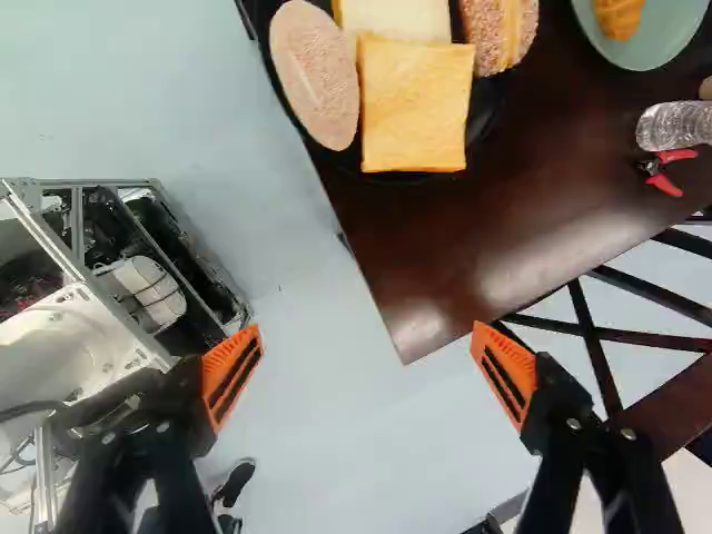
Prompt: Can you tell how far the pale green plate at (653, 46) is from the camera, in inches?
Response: ~12.1 inches

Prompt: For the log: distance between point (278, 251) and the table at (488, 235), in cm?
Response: ~79.0 centimetres

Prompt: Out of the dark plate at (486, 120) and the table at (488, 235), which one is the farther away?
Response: The table

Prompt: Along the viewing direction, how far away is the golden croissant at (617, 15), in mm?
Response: ~270 millimetres

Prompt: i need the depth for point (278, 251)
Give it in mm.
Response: ~976 millimetres

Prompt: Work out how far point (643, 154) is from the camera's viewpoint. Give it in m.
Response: ~0.366 metres

